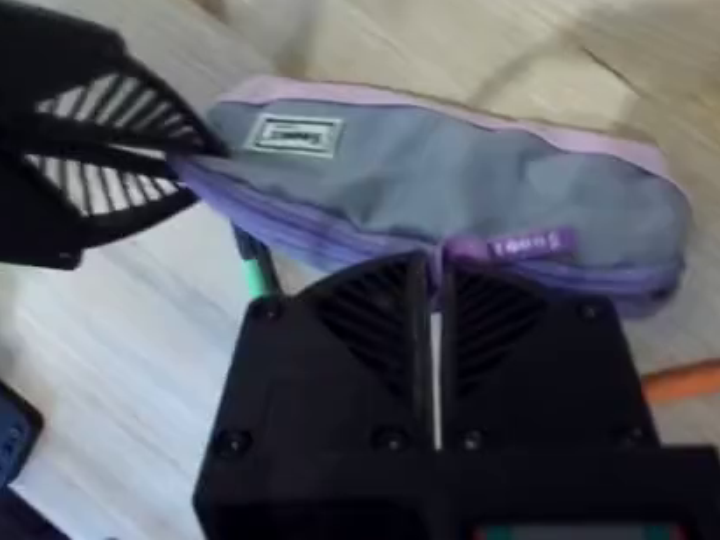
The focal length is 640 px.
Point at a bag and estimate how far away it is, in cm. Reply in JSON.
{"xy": [368, 172], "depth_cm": 23.6}
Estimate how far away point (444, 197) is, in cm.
22.5
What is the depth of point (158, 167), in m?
0.252
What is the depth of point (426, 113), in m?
0.256
